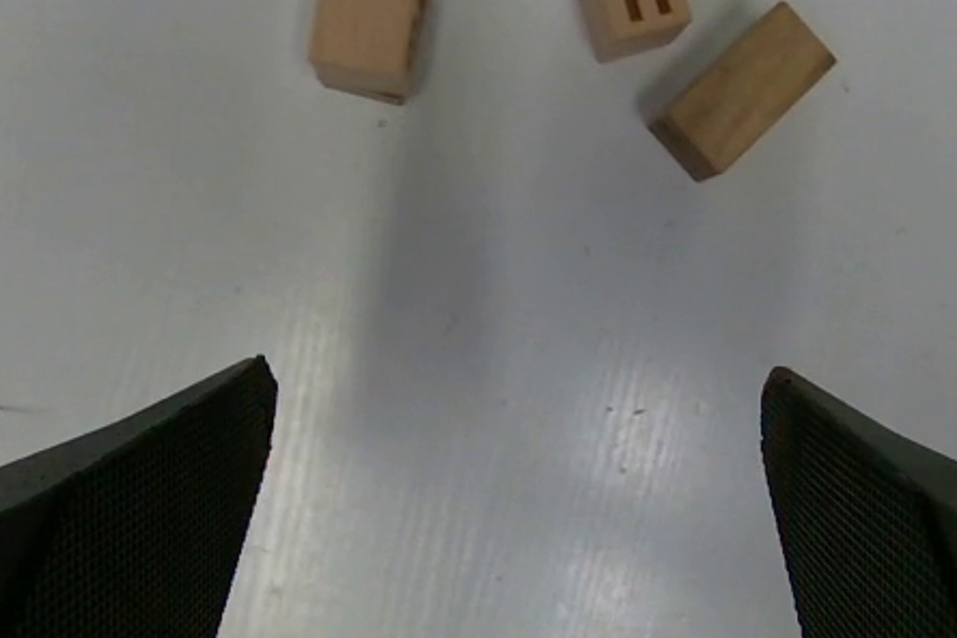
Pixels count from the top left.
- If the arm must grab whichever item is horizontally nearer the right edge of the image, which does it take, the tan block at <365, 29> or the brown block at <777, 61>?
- the brown block
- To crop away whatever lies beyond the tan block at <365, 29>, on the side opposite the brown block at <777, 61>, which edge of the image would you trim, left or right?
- left
